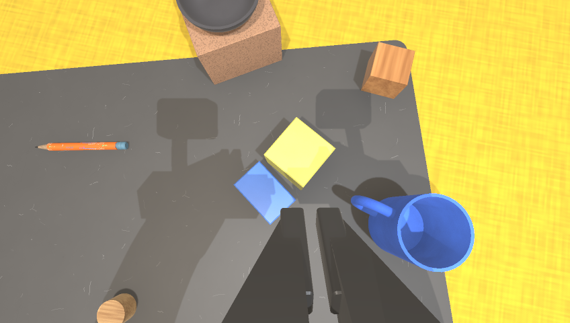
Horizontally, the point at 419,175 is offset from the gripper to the right.
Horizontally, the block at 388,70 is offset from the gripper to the right.
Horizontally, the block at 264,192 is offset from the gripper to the left.
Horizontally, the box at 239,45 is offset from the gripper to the left.
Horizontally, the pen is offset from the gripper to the left.
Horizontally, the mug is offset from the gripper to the right.
